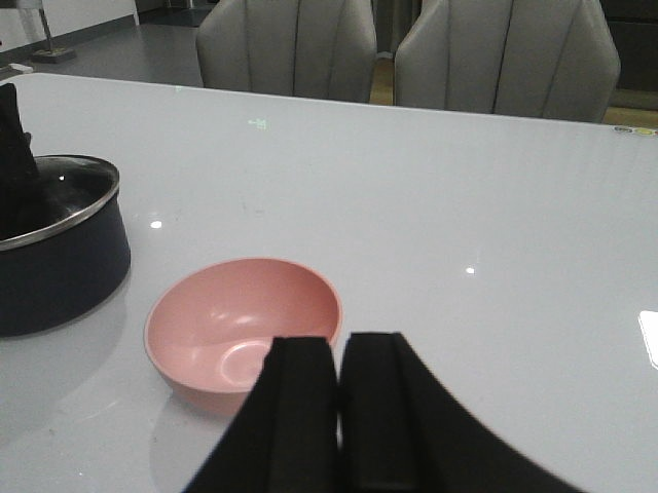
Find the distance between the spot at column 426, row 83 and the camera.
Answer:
Approximately 1.136 meters.
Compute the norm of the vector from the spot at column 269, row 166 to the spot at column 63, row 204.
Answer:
Approximately 0.310 meters.
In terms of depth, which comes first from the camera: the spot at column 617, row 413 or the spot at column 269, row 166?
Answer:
The spot at column 617, row 413.
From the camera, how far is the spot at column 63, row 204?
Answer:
Approximately 0.406 meters.
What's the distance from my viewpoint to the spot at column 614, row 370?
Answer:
Approximately 0.380 meters.
